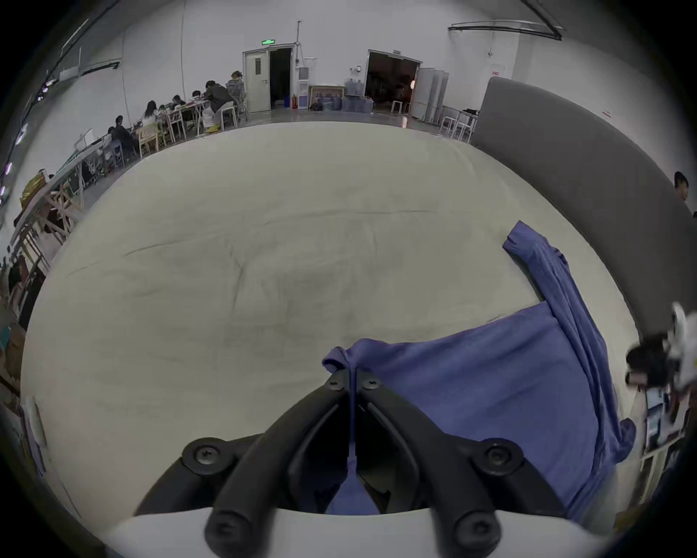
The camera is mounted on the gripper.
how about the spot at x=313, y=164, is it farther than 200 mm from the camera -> Yes
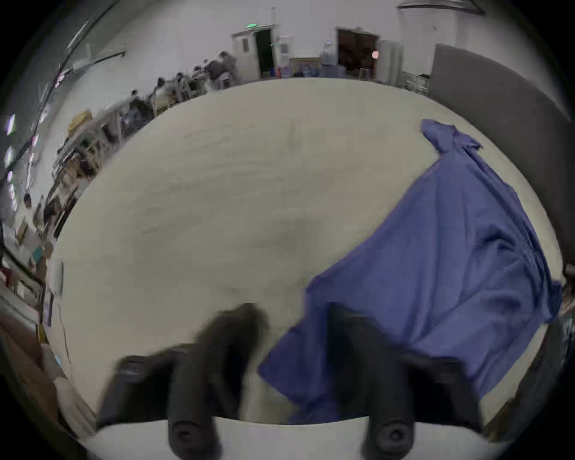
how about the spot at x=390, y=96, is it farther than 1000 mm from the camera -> No
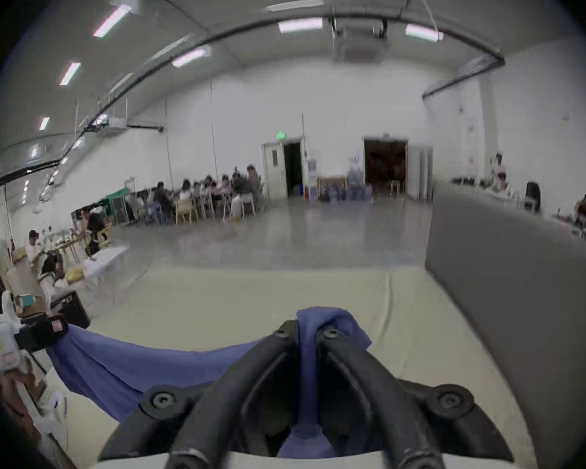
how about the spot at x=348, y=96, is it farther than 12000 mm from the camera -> No
